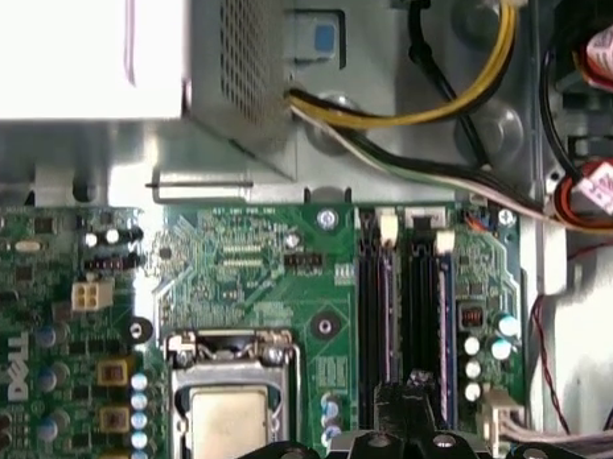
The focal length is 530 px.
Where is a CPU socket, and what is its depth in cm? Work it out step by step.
Position in the image: (234, 379)
Endpoints: (169, 408), (301, 403)
Size in pixels = √((301 − 169)² + (408 − 403)²) = 132 px
True size ≈ 5.1 cm
Depth = focal length × true size / size in pixels = 530 × 5.1 / 132 = 20.5 cm
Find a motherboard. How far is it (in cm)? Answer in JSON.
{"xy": [135, 348], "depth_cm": 20.6}
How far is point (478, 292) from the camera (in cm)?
21.2
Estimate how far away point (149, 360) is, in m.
0.205
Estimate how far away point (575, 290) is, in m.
0.231
